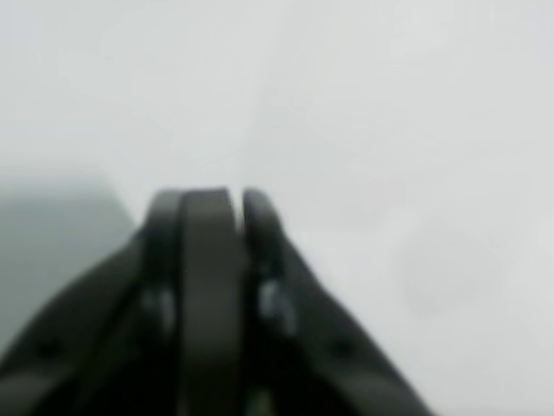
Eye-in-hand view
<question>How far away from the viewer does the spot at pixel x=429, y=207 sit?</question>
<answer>13.6 cm</answer>
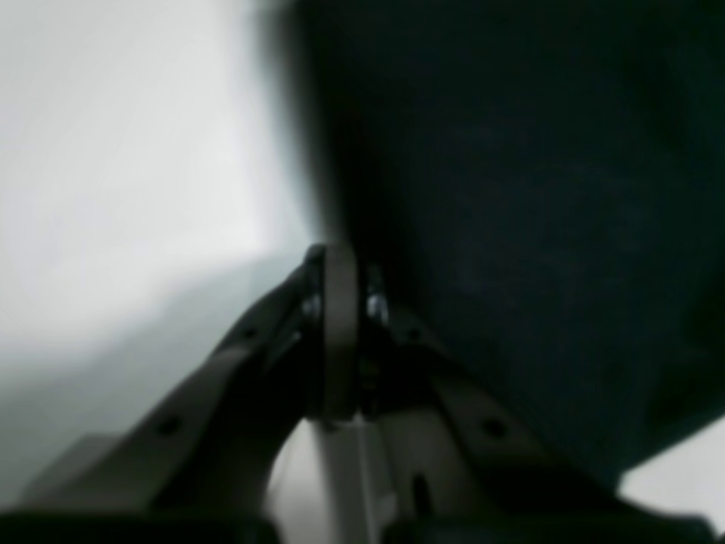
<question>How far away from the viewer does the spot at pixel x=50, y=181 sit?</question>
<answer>10.3 cm</answer>
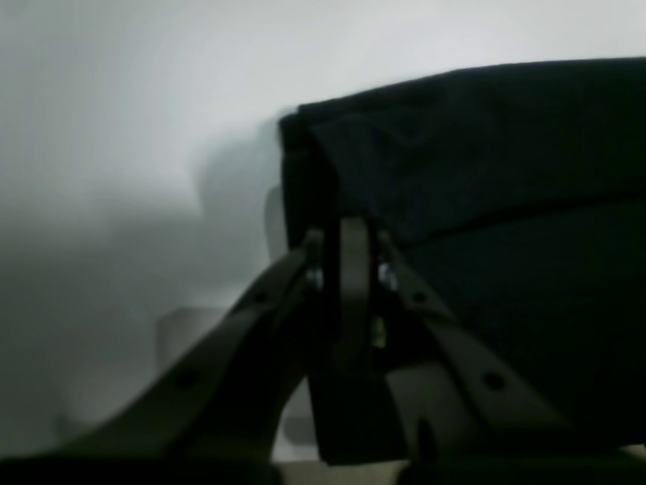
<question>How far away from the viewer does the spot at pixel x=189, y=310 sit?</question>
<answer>19.0 cm</answer>
